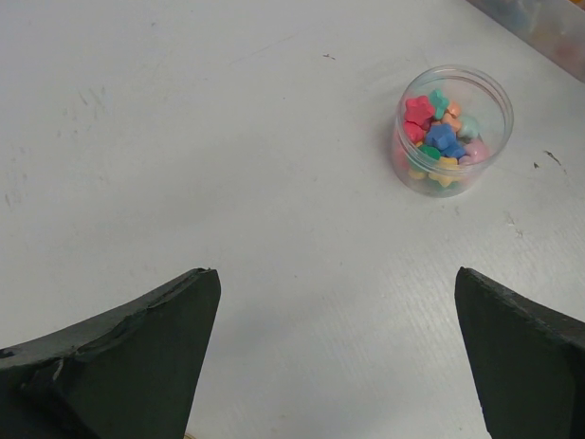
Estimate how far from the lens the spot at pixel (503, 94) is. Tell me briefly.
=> The camera sees the spot at pixel (503, 94) at a depth of 0.279 m.
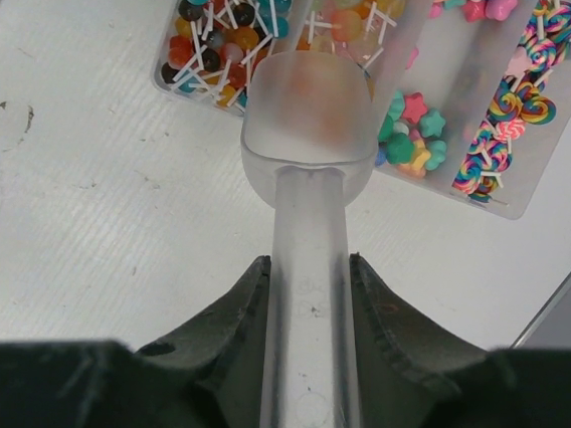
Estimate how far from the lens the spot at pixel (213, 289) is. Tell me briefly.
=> The camera sees the spot at pixel (213, 289) at a depth of 0.359 m.
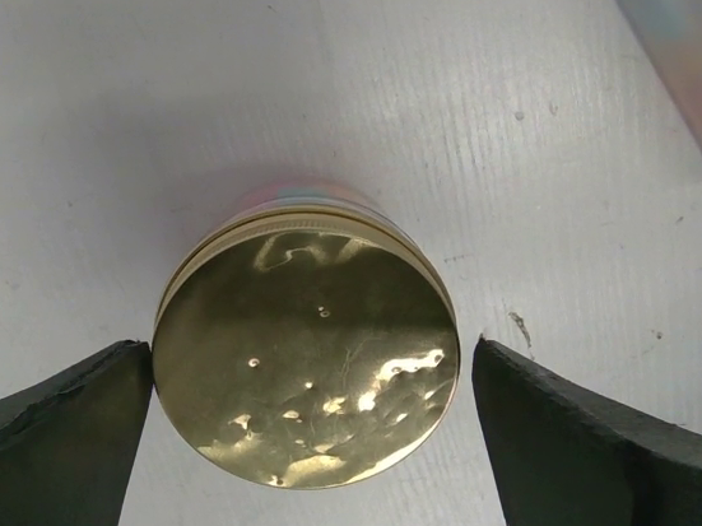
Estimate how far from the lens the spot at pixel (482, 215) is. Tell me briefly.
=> The camera sees the spot at pixel (482, 215) at a depth of 0.209 m.
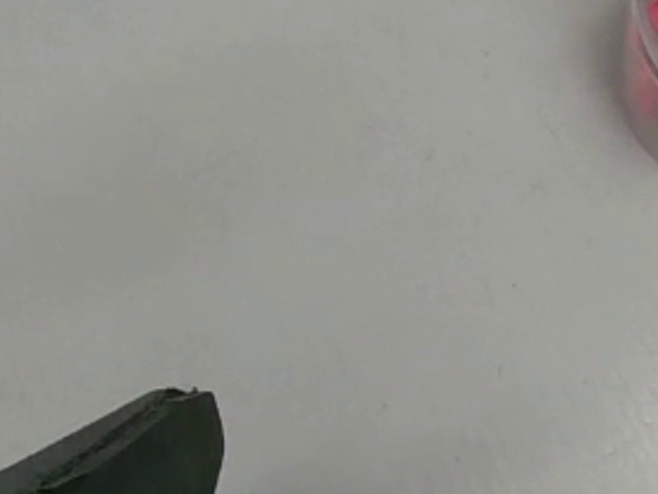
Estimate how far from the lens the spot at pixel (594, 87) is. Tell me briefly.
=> The camera sees the spot at pixel (594, 87) at a depth of 0.337 m.
